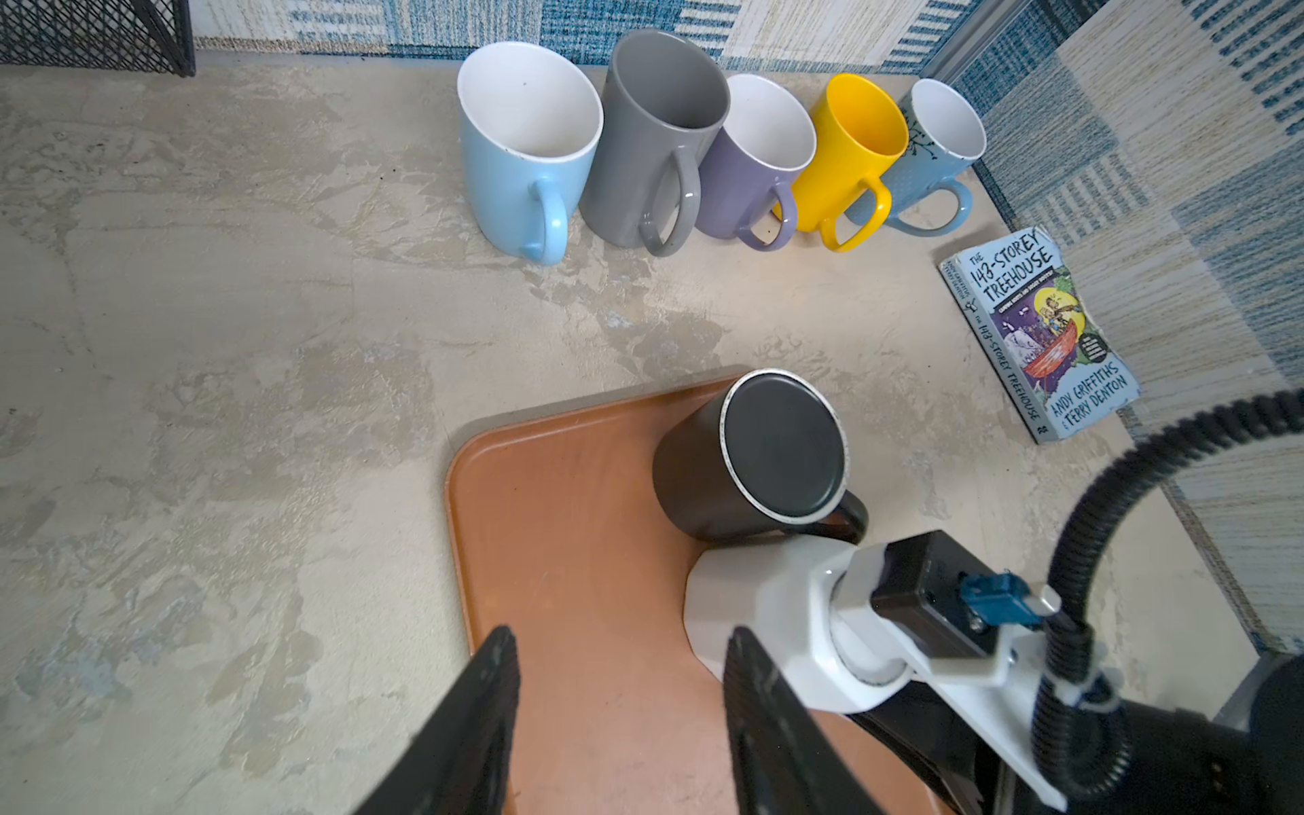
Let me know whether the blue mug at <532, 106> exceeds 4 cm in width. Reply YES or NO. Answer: YES
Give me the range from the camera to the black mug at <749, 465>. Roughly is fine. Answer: Approx. 23 cm
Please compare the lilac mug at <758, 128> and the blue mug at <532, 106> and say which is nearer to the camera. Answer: The blue mug
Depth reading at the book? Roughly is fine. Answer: Approx. 46 cm
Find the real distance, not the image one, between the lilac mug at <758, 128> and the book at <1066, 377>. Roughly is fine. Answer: Approx. 39 cm
